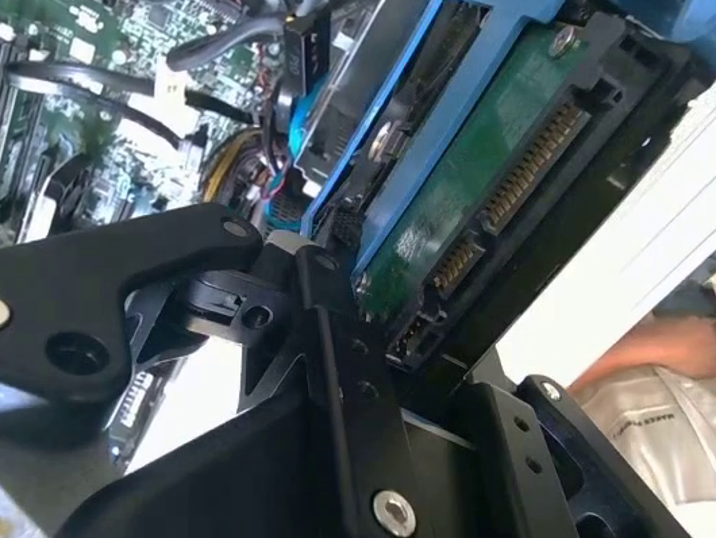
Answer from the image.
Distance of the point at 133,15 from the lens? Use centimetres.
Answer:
Maybe 33.9 cm.
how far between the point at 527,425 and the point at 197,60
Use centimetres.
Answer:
They're about 16.2 cm apart.
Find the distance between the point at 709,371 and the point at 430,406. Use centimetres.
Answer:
About 72.1 cm.
